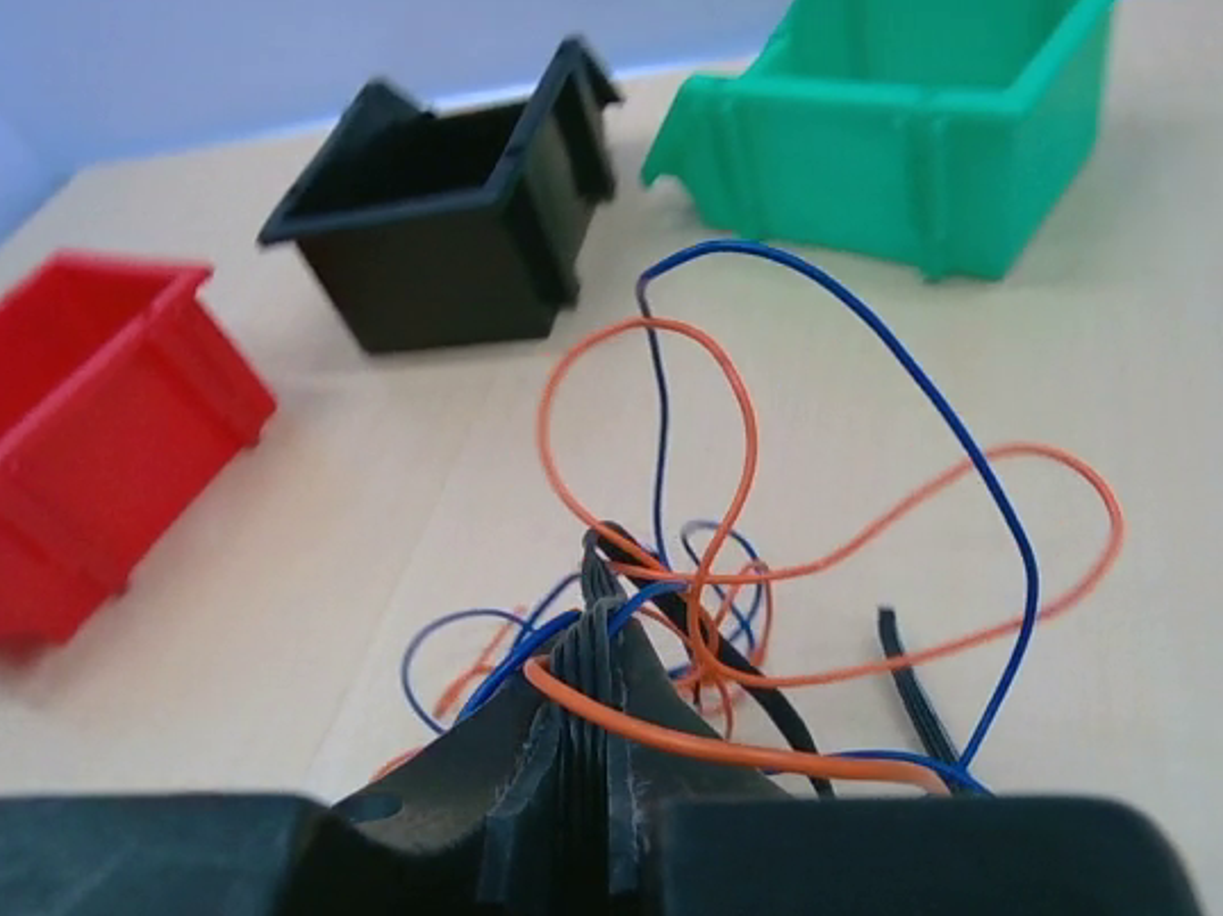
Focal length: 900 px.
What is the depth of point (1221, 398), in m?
0.289
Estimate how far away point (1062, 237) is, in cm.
35.9
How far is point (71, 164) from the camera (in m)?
0.764
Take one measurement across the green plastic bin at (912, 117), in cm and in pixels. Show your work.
Physical size ≈ 15.9 cm
Edge pixels: (752, 66), (1092, 140)
Size in the image = √((1092 - 752)² + (140 - 66)²) = 348 px
